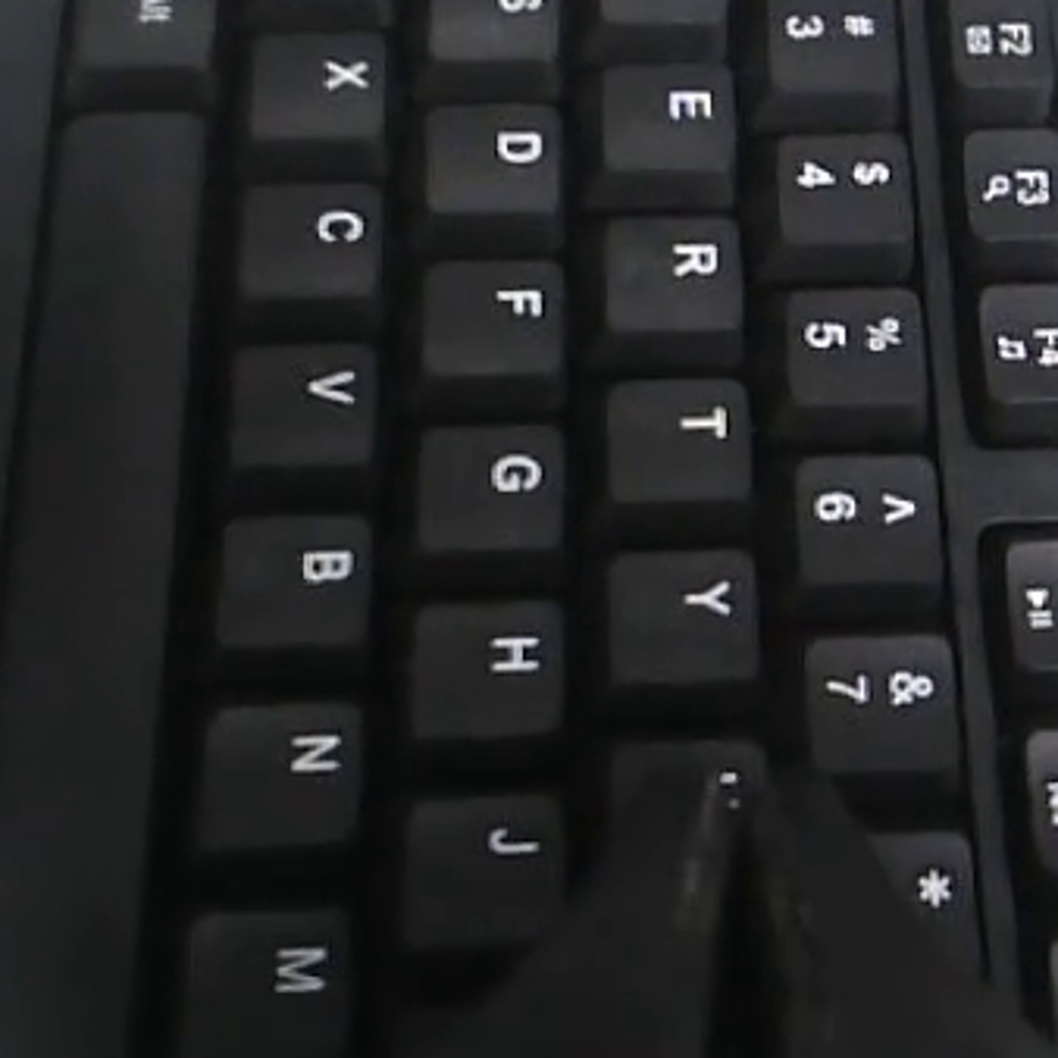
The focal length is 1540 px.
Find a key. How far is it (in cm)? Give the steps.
Pixel: (286, 765)
Opposite edges: (201, 780), (361, 780)
Size in pixels = 361 - 201 = 160 px
Real size ≈ 1.5 cm
Distance = focal length · real size / size in pixels = 1540 · 1.5 / 160 = 14.4 cm
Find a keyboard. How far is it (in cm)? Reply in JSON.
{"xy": [521, 323], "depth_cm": 16.1}
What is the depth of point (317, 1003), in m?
0.139
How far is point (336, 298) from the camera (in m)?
0.162
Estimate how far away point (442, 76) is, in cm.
17.2
